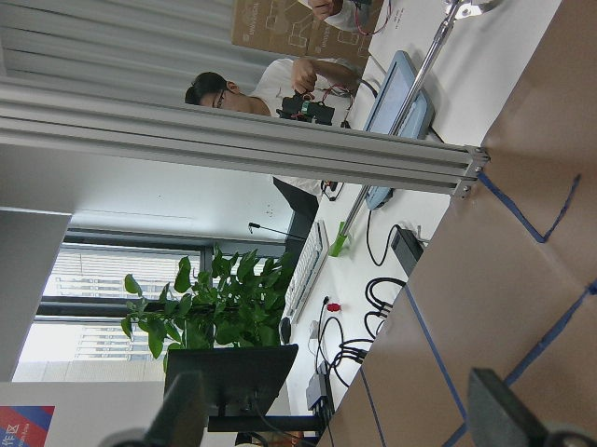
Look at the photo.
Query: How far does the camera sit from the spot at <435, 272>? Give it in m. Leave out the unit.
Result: 0.652
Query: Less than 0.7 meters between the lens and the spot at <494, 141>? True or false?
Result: True.
